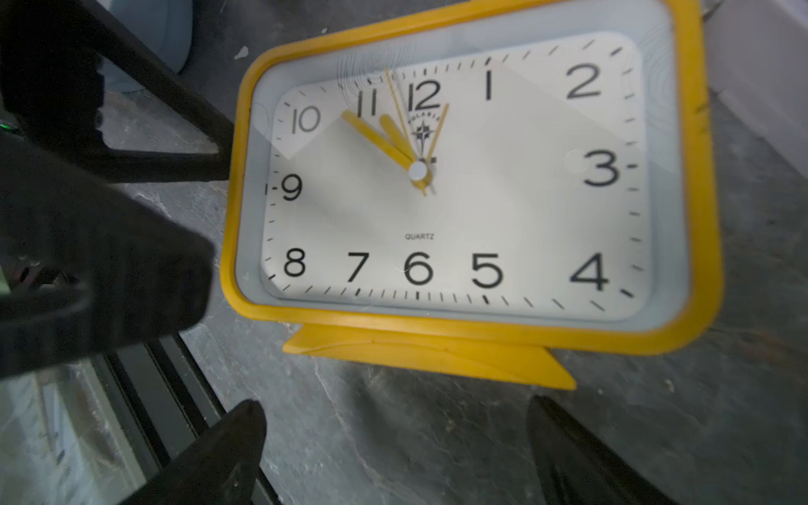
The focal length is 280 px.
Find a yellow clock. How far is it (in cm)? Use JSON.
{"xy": [472, 213], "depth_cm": 9.6}
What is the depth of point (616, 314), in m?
0.079
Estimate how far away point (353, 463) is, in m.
0.124
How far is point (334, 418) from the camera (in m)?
0.129
